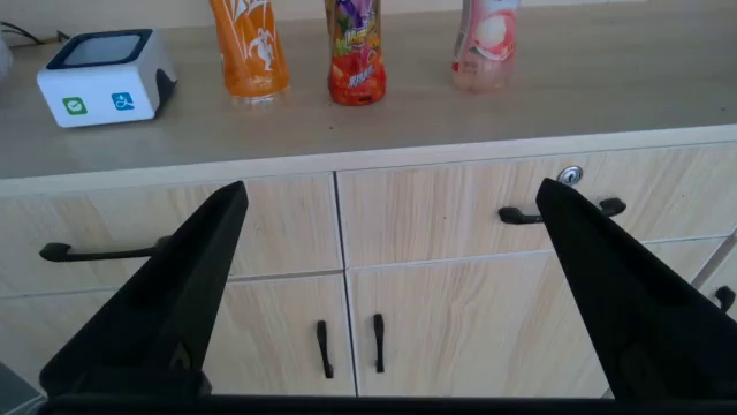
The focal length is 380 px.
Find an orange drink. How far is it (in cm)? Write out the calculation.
Pixel: (250, 52)
Edge pixels: (221, 54), (281, 42)
Size in pixels = sqrt((281 - 221)^2 + (54 - 42)^2) = 61 px
Real size: about 5.8 cm
Distance = focal length * real size / size in pixels = 380 * 5.8 / 61 = 36.1 cm
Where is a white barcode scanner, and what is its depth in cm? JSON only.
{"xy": [101, 77], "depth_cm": 34.8}
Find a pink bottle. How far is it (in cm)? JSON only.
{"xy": [488, 48], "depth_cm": 38.0}
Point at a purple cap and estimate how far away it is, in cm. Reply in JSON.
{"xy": [355, 55], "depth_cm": 35.9}
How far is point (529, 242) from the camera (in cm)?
44.0
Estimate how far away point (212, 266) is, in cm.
9.5
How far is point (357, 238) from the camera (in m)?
0.396
